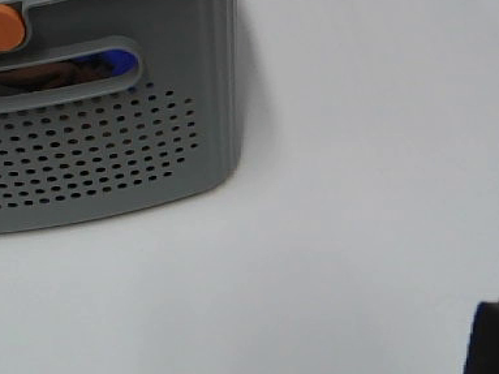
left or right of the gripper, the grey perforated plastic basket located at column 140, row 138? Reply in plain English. Left for the grey perforated plastic basket located at column 140, row 138.
